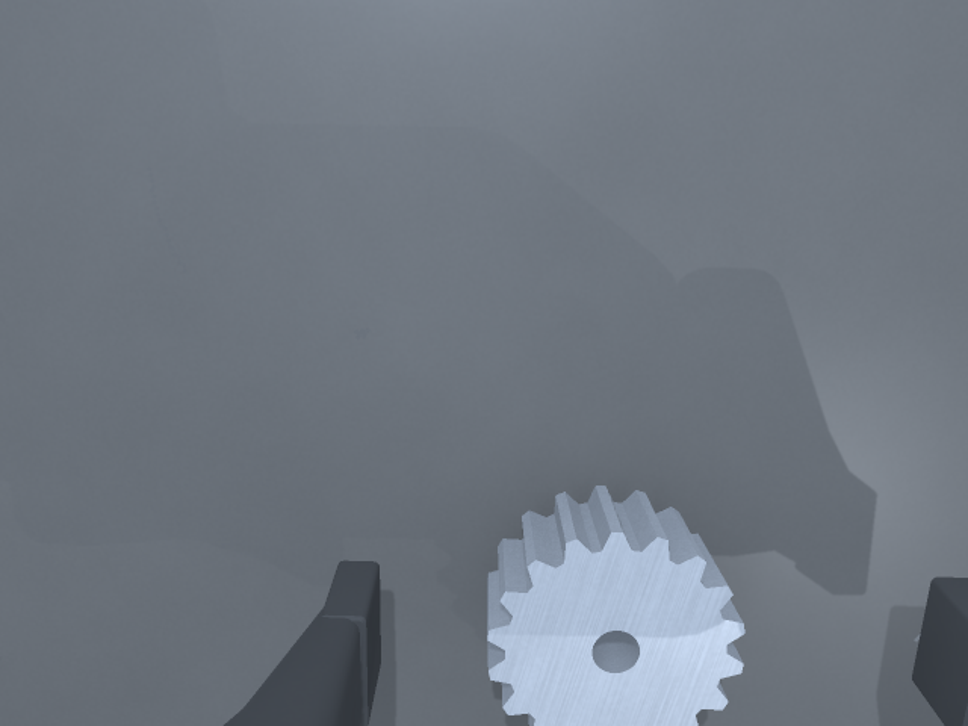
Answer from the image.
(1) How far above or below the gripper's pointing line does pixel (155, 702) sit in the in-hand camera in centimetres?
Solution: Down 2.8 centimetres
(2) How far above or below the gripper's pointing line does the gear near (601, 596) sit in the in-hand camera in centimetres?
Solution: Up 0.6 centimetres
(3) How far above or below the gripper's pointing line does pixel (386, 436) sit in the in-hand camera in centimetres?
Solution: Up 2.6 centimetres
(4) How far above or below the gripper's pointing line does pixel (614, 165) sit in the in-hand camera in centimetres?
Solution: Up 7.3 centimetres
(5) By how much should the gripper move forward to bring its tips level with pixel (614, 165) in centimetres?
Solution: Approx. 2.2 centimetres
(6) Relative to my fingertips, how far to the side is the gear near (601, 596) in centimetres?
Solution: Left 0.9 centimetres
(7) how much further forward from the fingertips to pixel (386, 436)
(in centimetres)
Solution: Approx. 1.8 centimetres
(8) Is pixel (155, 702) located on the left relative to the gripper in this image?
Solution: Yes
